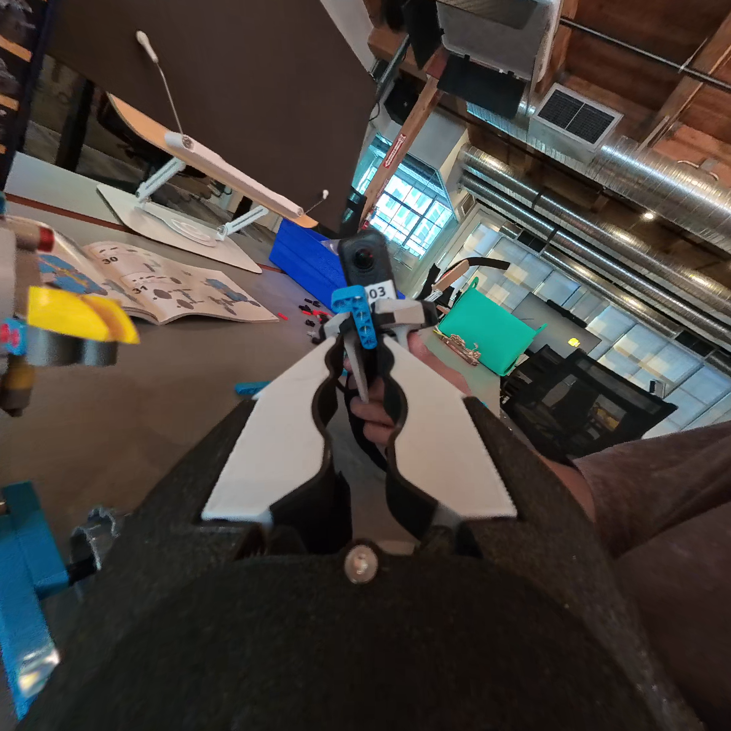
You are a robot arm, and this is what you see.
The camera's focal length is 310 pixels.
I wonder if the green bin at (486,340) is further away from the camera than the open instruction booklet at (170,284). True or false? true
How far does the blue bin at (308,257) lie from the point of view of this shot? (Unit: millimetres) 663 mm or so.
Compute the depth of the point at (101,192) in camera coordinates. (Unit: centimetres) Estimated at 44.7 cm.
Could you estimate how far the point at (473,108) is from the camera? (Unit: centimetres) The point at (473,108) sits about 333.8 cm away.
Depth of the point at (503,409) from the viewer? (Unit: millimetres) That's 1502 mm.
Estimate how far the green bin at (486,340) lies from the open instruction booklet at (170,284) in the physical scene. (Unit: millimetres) 1389 mm
